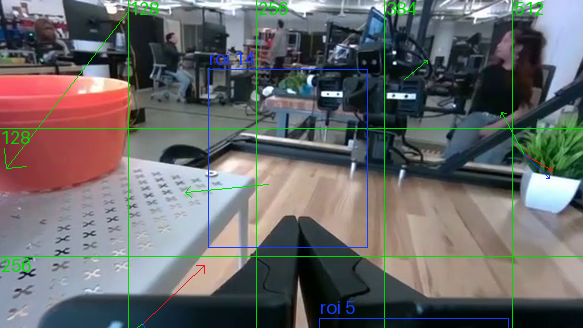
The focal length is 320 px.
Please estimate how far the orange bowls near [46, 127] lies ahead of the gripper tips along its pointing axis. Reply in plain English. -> Approximately 85 millimeters.
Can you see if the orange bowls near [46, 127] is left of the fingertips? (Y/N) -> Y
